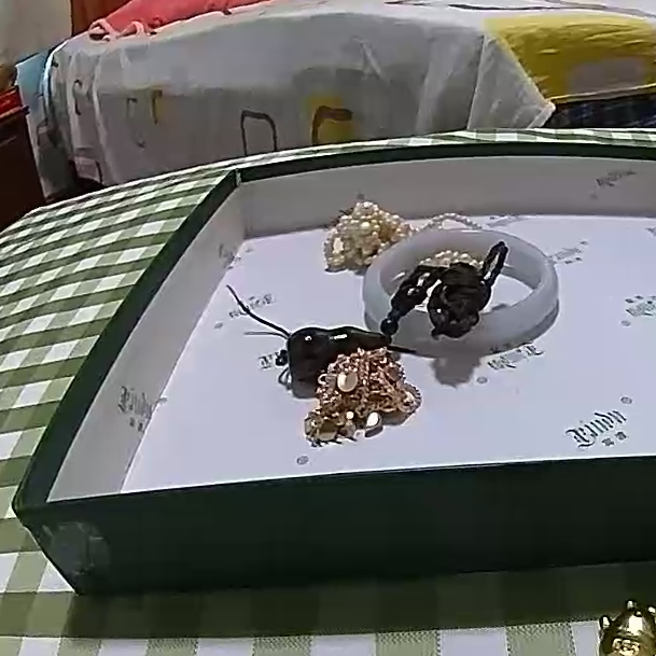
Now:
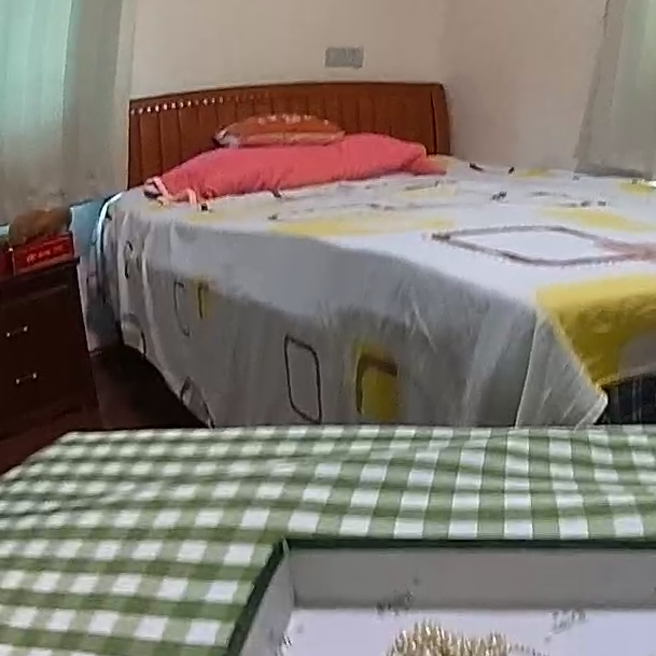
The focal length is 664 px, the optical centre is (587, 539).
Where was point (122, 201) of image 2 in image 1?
[67, 48]
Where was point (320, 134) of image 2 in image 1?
out of view
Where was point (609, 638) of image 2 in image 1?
[544, 229]
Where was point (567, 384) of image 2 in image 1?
[515, 93]
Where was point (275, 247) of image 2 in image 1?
[228, 35]
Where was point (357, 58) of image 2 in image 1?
out of view
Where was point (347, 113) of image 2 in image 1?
out of view
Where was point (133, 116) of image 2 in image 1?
out of view
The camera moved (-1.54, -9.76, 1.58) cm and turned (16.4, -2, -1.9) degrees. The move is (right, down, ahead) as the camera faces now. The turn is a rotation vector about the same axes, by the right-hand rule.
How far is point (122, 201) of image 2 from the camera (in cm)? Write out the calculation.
Same point in image 1: (67, 48)
Lens distortion: too large to triangulate
Depth ≈ 144.4 cm
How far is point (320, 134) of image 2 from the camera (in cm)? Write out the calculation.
Same point in image 1: out of view, so can't triangulate
Depth ≈ 171.8 cm
